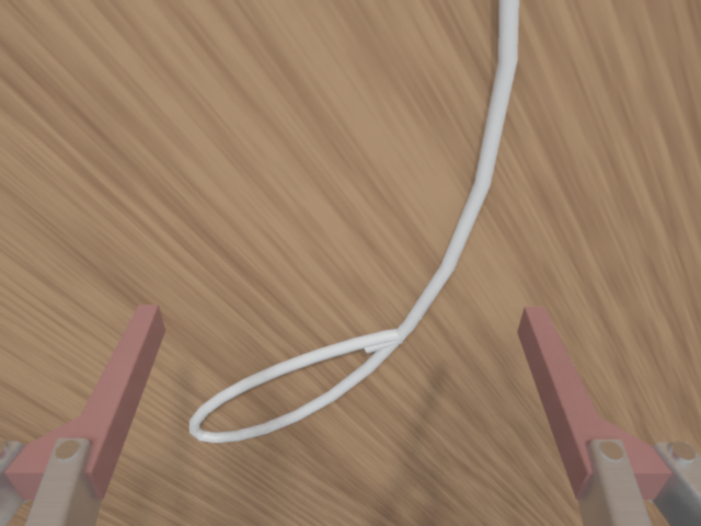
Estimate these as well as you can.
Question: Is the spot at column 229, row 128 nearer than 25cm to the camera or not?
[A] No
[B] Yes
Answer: [B]

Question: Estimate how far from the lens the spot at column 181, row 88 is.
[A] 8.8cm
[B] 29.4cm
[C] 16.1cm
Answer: [C]

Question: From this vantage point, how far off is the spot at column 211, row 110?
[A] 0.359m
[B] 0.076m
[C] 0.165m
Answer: [C]

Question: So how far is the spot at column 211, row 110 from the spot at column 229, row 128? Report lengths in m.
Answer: 0.008m

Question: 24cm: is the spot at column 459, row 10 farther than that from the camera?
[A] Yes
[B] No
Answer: [B]

